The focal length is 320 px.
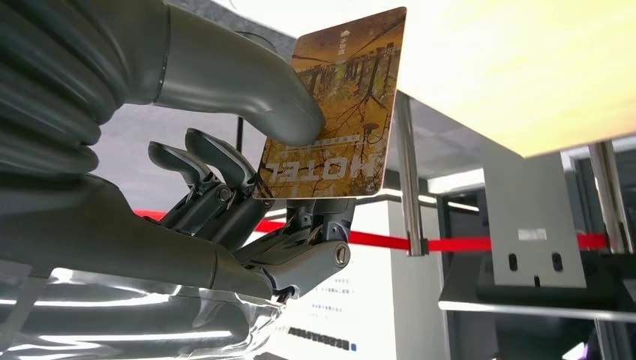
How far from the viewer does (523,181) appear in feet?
3.056

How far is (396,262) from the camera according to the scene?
113.56 inches

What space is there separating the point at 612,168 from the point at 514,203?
1.547 feet

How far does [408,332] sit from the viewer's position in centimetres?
280.7

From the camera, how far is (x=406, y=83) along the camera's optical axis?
29.6 cm

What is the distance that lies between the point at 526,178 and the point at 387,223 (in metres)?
2.146

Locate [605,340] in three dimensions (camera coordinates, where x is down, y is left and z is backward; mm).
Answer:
(1206, -2229, -2477)

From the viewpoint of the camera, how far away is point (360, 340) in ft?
9.432

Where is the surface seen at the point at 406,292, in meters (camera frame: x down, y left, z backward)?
(0.970, -0.799, -2.889)

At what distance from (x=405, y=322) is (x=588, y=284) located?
2.241 m

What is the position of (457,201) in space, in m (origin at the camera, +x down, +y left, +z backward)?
(0.197, -1.600, -3.660)

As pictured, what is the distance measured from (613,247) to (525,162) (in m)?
0.445

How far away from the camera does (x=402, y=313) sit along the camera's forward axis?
2.801 m

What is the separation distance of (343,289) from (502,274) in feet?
7.661

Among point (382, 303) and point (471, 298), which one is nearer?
point (471, 298)

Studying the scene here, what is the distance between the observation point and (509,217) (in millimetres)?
926

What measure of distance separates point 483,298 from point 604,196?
0.612 meters

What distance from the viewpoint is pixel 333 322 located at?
121.65 inches

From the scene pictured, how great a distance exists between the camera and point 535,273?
0.847 metres

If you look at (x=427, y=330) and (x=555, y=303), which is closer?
(x=555, y=303)

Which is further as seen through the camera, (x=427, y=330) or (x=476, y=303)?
(x=427, y=330)
